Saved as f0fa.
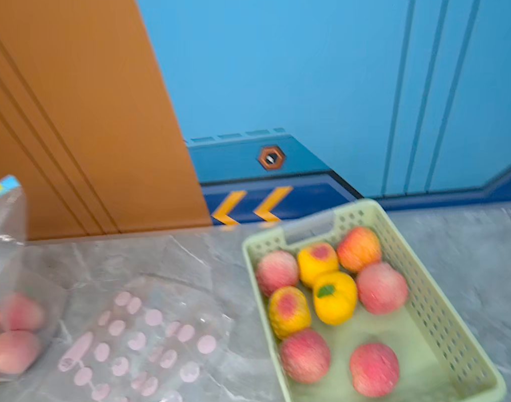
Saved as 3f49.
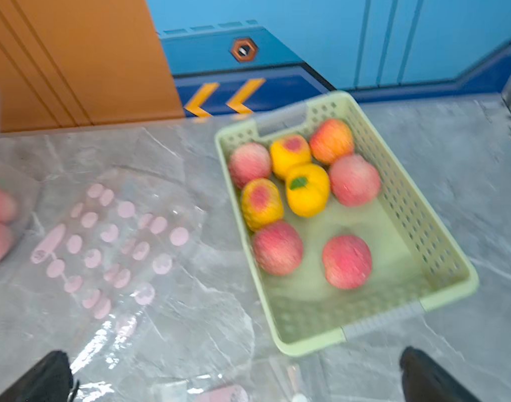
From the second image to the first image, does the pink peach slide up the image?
no

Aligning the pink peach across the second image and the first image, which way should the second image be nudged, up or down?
down

